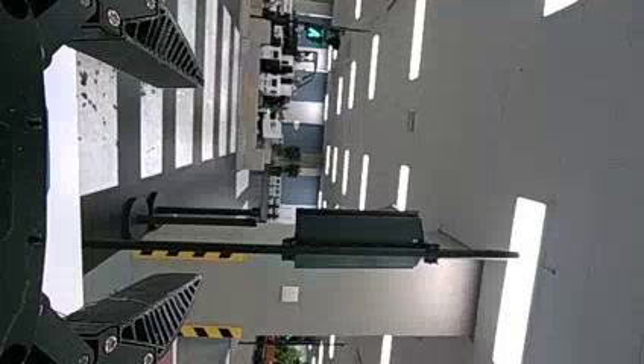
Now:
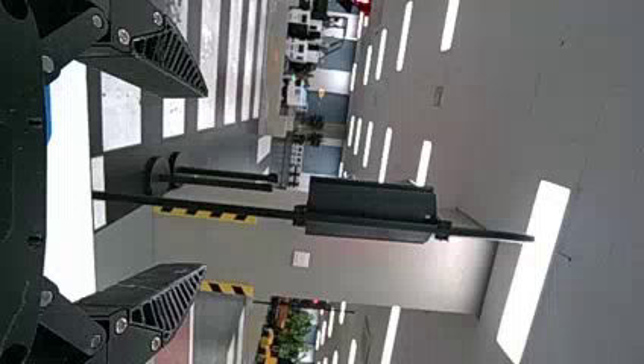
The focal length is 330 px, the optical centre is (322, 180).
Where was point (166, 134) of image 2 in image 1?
[144, 174]
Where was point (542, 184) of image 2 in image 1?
[519, 201]
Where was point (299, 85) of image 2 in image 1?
[274, 118]
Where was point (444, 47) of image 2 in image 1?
[412, 76]
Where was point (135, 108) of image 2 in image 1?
[112, 150]
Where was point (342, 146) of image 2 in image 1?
[320, 175]
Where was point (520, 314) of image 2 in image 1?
[513, 332]
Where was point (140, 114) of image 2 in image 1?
[117, 156]
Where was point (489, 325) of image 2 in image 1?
[484, 345]
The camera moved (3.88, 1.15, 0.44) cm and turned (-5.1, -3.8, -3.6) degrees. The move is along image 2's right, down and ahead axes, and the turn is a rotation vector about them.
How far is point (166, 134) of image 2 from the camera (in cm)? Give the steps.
Match in image 1: (144, 174)
Lens distortion: small
With the camera's turn undone = (144, 174) rotated by (5.1, 3.8, 3.6) degrees = (172, 135)
Disparity in x = 172 - 166 = 6 px, too small to triangulate
Depth by eye ~ 248.2 cm
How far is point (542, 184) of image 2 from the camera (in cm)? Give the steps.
Match in image 1: (519, 201)
Lens distortion: small
With the camera's turn undone = (519, 201) rotated by (5.1, 3.8, 3.6) degrees = (548, 185)
Disparity in x = 548 - 542 = 6 px, too small to triangulate
Depth by eye ~ 206.6 cm
